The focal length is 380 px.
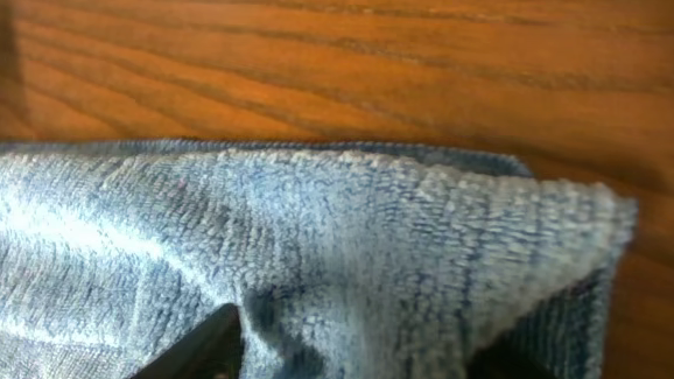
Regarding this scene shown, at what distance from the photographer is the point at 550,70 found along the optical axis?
0.101 meters

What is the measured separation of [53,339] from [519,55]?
0.615 ft

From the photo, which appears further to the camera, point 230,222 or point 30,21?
point 30,21

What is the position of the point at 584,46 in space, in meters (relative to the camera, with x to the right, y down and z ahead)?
(0.065, -0.038, 0.099)

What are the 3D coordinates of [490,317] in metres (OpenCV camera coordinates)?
(0.034, 0.029, 0.084)

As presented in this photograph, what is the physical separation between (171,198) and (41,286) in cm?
7.6

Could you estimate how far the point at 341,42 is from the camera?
0.421 ft

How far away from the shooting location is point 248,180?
117mm

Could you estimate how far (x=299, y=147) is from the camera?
128mm

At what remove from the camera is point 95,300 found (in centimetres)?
13.6

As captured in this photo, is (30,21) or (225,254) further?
(30,21)

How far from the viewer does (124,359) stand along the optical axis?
0.126 m

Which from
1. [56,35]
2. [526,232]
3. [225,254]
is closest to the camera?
[526,232]

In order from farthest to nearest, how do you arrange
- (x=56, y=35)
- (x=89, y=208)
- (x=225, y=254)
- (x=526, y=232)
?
(x=56, y=35) > (x=89, y=208) > (x=225, y=254) > (x=526, y=232)

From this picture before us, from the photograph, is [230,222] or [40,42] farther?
[40,42]

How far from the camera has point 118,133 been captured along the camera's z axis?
0.166 metres

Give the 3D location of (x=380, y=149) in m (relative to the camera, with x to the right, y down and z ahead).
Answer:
(0.013, -0.012, 0.114)

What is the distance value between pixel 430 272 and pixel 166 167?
0.316 ft

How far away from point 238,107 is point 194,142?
0.074ft

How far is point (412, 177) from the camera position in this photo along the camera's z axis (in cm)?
9.6

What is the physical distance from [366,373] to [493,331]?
0.104 feet

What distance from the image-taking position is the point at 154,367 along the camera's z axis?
2.44 inches
